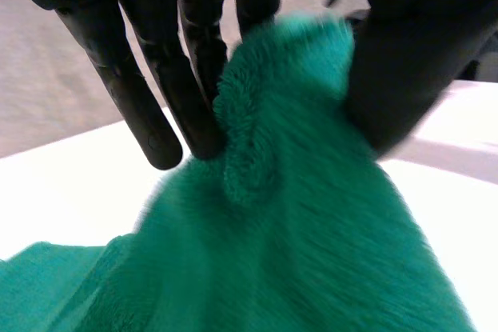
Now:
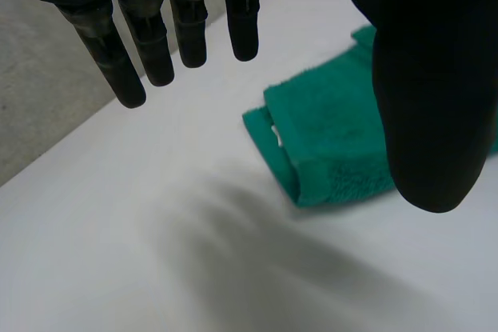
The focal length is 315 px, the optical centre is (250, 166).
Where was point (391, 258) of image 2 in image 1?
out of view
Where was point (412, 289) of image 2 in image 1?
out of view
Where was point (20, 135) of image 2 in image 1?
out of view
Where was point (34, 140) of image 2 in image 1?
out of view
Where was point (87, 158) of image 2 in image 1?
out of view
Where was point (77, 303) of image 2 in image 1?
out of view
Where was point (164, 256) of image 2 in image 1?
out of view
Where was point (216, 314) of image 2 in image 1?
out of view
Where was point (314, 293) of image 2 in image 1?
out of view
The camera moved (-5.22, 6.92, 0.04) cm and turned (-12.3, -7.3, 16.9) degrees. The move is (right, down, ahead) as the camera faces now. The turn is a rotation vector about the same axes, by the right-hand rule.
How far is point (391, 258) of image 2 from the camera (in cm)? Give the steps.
Same point in image 1: out of view, so can't triangulate
Depth by eye ~ 17.0 cm
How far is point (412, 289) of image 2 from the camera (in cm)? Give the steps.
Same point in image 1: out of view, so can't triangulate
Depth by eye ~ 15.5 cm
